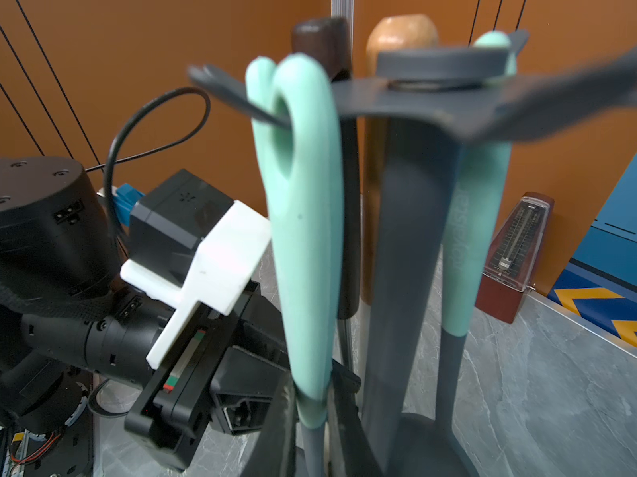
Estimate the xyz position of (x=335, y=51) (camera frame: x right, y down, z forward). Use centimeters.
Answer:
(0.4, -4.5, 6.9)

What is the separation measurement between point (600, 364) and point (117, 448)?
0.704 meters

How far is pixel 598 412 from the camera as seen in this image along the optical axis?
373 millimetres

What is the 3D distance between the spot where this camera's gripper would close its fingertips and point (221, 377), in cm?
5.8

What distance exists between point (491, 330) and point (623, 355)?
18.2cm

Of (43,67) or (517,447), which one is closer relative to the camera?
(517,447)

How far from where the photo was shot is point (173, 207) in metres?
0.092

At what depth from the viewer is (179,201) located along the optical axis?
0.311ft

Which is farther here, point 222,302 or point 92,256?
point 92,256

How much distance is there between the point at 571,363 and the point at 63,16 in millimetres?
952

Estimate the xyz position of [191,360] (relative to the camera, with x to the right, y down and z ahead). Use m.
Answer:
(-0.064, 0.057, 0.134)

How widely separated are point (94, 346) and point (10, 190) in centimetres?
8.5

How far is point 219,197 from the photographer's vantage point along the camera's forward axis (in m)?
0.104

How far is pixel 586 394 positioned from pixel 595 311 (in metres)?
0.176

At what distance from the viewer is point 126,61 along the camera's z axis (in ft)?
1.596

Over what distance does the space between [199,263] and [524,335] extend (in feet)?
1.821

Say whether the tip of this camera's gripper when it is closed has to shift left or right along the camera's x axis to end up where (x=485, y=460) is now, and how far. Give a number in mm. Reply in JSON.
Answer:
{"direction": "right", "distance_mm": 204}

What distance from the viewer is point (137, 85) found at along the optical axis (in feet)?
1.678

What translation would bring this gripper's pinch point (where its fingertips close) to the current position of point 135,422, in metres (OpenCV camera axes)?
(-0.077, 0.025, 0.019)

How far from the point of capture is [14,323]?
163 mm

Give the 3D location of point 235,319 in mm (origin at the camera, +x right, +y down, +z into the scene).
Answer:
(-48, 43, 152)

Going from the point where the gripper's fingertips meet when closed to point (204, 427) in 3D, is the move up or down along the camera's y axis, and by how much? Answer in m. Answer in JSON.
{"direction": "down", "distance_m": 0.044}

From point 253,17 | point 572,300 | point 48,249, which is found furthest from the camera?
point 253,17

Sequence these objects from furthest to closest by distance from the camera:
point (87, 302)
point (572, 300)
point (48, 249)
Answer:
1. point (572, 300)
2. point (87, 302)
3. point (48, 249)

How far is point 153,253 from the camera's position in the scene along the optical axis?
0.096 m

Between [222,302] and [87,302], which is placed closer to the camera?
[222,302]

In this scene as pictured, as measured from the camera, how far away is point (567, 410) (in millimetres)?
374
